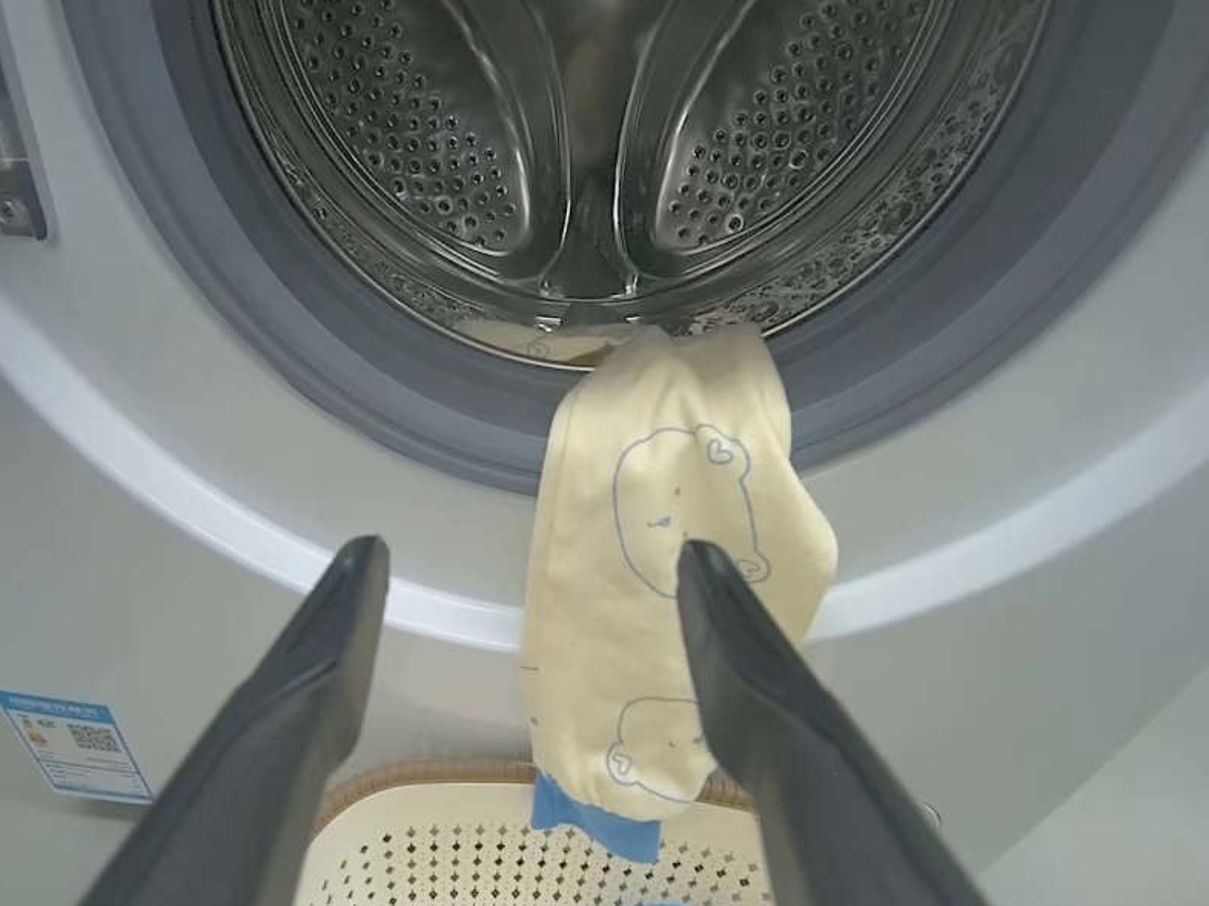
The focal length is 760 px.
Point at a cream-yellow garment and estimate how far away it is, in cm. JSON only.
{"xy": [665, 472], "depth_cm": 28.0}
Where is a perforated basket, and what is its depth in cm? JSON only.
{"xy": [453, 902], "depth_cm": 42.8}
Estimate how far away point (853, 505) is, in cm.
29.9
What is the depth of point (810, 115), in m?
0.537
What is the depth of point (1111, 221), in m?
0.225
